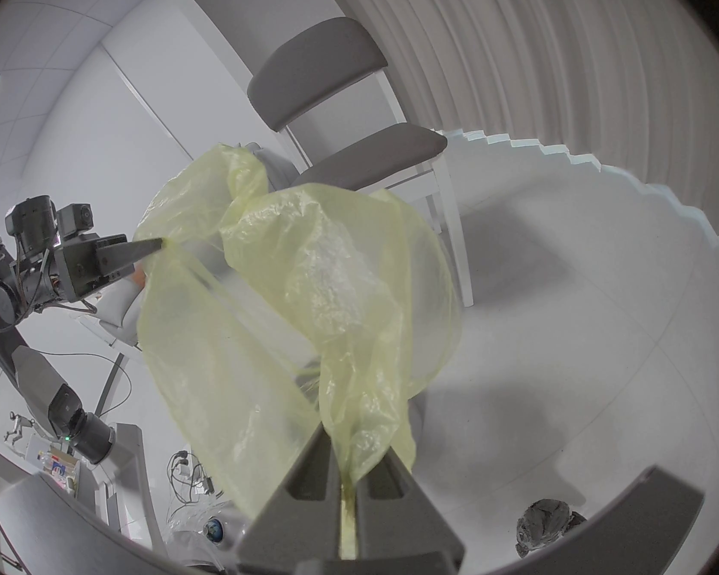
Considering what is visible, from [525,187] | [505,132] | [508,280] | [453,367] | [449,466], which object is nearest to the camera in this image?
[449,466]

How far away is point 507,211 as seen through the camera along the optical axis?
29.65 inches

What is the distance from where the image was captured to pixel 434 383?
19.61 inches

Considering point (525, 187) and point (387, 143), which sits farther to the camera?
point (525, 187)

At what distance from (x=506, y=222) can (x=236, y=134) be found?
7.358ft

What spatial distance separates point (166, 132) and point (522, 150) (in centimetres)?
295.4

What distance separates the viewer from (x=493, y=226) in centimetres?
73.8

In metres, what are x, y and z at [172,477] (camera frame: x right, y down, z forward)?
(-0.773, 0.793, 0.539)

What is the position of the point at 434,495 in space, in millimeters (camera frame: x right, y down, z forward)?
(160, 412, 328)

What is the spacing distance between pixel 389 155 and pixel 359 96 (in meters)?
2.311

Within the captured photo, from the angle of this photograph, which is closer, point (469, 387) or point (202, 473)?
point (469, 387)

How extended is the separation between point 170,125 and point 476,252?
2705 millimetres

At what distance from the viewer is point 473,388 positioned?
1.461ft

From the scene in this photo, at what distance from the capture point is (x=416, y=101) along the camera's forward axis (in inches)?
65.62

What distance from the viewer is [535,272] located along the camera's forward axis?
549 mm

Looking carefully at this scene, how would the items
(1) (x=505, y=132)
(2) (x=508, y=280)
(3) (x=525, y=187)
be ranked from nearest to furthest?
(2) (x=508, y=280) → (3) (x=525, y=187) → (1) (x=505, y=132)

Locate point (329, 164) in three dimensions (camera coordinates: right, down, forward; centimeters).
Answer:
(-6.8, -29.8, 49.9)

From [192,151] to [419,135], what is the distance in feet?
7.839

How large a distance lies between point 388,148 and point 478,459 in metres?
0.623

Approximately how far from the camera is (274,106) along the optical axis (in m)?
0.512

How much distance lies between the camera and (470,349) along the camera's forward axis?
0.509m

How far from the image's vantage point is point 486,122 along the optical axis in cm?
118.7
